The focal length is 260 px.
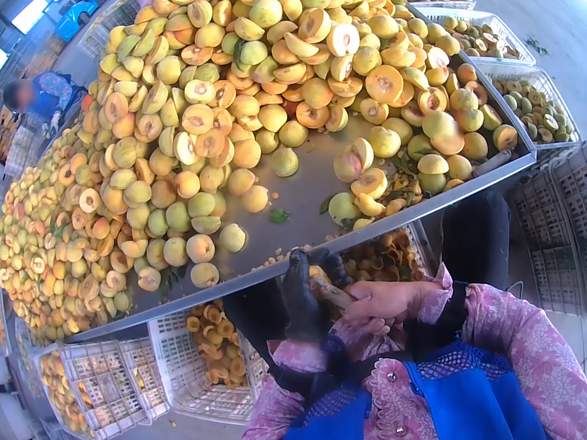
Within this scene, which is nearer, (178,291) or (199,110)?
(199,110)

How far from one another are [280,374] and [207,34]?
61.8 cm

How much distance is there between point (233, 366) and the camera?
31.02 inches

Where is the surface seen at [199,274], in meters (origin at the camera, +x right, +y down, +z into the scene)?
(-0.184, 0.104, 0.466)

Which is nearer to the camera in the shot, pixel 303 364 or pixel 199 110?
pixel 303 364

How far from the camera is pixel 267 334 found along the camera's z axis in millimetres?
473

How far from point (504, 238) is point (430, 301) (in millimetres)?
214

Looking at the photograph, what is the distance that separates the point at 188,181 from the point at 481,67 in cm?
96.2

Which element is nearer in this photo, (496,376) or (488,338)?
(496,376)

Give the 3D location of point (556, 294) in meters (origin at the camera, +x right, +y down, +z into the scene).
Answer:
(0.899, 0.262, 0.498)

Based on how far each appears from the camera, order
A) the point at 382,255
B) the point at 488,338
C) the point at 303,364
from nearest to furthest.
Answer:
1. the point at 488,338
2. the point at 303,364
3. the point at 382,255

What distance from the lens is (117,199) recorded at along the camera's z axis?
0.475 metres

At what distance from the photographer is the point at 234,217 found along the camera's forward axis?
0.542 metres

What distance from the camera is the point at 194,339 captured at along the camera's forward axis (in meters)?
0.857

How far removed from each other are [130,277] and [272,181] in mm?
499

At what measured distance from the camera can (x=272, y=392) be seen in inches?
12.45

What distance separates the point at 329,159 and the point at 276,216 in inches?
6.28

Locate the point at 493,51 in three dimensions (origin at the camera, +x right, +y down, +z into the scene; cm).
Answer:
(73.0, -65.5, 57.8)

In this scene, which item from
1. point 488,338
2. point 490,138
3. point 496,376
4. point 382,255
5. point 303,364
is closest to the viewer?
point 496,376

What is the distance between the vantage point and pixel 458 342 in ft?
0.759

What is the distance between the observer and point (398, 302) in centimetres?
30.0

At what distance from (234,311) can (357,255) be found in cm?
33.1

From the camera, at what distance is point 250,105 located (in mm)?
471
